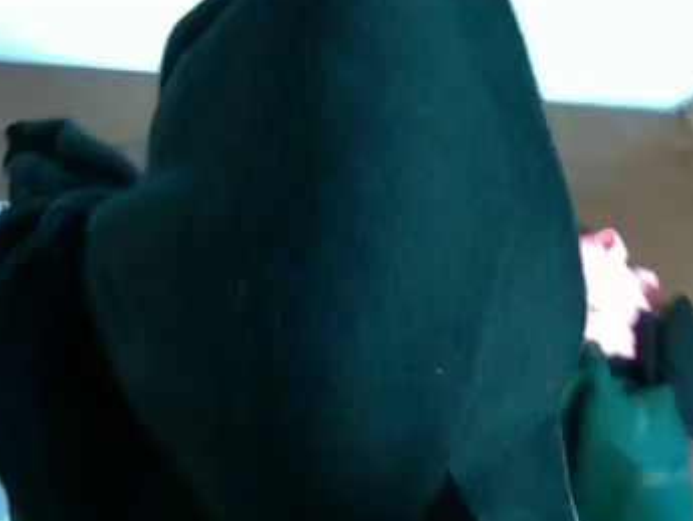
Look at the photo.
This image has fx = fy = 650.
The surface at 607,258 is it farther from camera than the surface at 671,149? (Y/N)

N

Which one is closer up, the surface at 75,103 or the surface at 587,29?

the surface at 75,103

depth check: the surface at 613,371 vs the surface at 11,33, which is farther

the surface at 613,371

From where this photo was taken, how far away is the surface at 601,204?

33.4 inches

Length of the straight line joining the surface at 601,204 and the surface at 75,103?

25.1 inches

